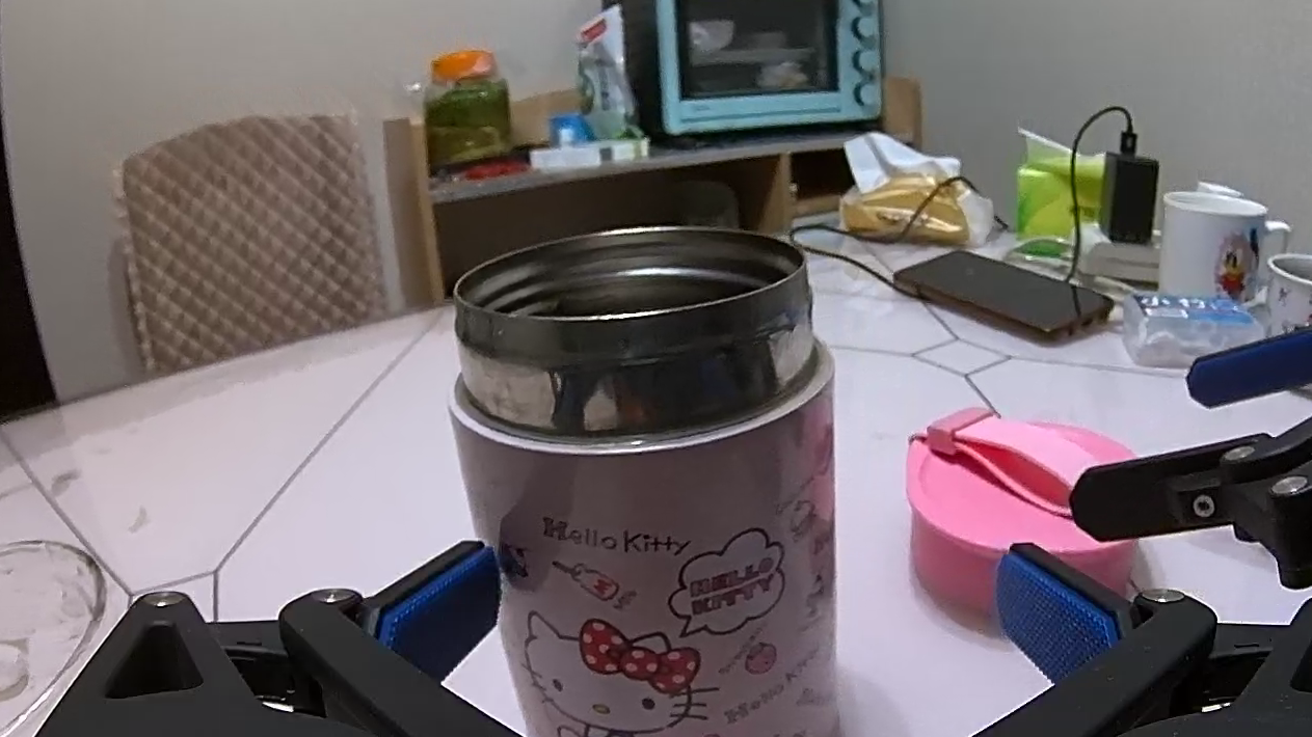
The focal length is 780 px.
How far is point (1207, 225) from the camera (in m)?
0.476
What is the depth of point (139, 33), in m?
0.935
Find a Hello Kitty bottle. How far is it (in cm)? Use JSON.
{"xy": [642, 392], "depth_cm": 13.8}
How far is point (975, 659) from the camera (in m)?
0.229
